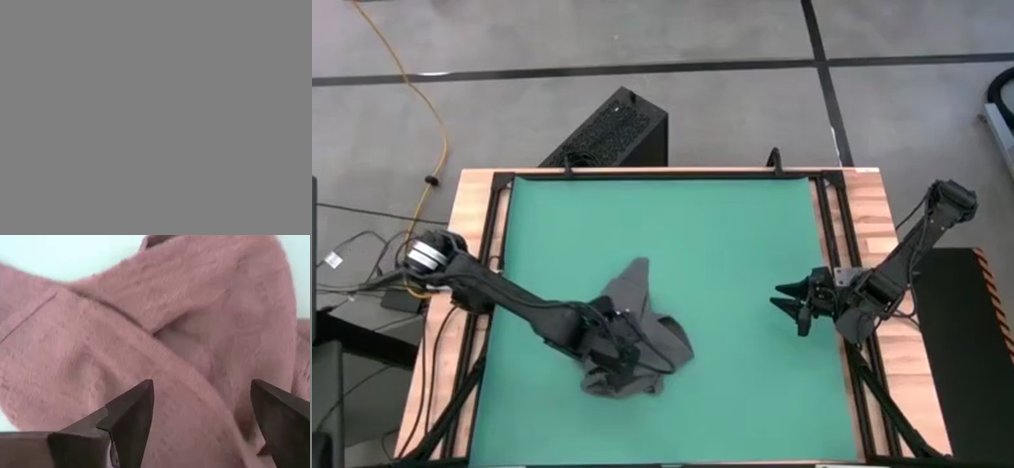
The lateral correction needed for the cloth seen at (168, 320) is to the left.
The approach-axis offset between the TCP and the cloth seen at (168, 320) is 53 mm.
